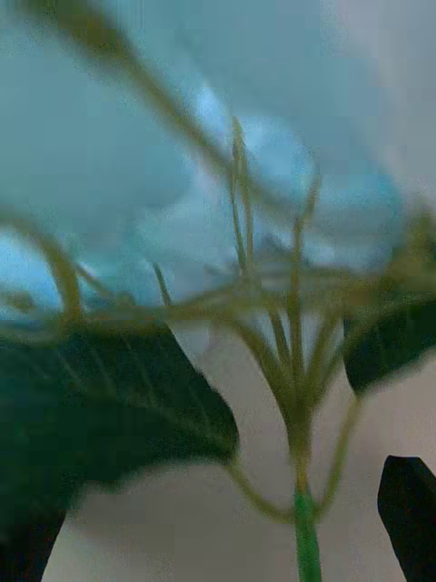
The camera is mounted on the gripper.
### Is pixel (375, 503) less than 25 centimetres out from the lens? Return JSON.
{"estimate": true}

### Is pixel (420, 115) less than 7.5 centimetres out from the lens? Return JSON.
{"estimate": false}

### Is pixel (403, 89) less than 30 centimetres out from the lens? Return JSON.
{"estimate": true}

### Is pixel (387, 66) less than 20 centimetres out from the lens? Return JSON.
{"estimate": true}

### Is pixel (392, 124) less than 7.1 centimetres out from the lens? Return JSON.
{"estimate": false}

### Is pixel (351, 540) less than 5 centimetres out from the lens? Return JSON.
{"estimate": false}

